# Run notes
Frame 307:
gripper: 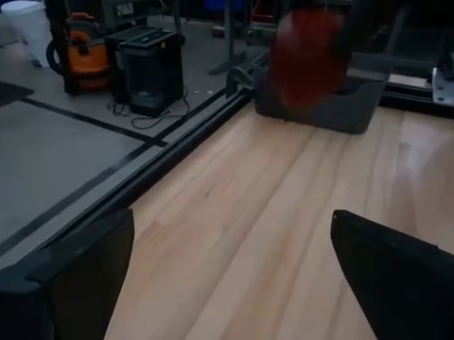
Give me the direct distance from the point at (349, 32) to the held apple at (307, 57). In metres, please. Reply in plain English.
About 0.035 m, straight-line.
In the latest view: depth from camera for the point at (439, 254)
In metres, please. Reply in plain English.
About 0.075 m.
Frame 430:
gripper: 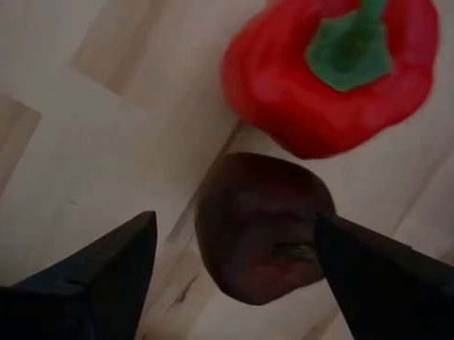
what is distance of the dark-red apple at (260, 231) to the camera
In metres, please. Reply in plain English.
It's about 0.114 m away.
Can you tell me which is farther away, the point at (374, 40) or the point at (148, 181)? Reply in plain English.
The point at (148, 181) is further away.
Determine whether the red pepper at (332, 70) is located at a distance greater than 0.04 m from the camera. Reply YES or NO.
YES
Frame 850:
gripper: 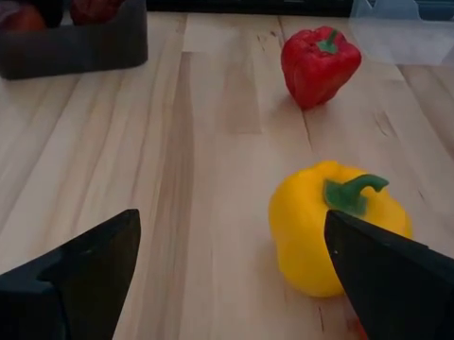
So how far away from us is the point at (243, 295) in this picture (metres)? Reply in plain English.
I'd say 0.208 m.
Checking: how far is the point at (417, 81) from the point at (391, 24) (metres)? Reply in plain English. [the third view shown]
About 0.078 m.
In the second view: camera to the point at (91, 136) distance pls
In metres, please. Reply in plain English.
The point at (91, 136) sits about 0.164 m away.
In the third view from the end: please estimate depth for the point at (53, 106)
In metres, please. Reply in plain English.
I'd say 2.434 m.
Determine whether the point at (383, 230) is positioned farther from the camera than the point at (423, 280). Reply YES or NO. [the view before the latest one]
YES
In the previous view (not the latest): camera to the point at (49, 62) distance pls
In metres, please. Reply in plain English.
Estimated at 0.152 m.
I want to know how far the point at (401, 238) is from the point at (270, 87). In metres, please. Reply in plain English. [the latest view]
About 0.298 m.
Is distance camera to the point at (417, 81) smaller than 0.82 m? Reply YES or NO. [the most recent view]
YES
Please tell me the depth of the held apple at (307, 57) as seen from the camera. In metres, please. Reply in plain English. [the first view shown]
The camera is 0.264 m from the held apple at (307, 57).
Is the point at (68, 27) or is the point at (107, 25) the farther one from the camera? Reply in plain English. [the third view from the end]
The point at (107, 25) lies farther out.
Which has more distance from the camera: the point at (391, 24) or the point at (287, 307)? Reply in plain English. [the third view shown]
Farther: the point at (391, 24)
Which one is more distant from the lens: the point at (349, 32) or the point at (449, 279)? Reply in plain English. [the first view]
I think the point at (349, 32).
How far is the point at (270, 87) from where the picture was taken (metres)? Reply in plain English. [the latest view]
I'd estimate 0.360 m.
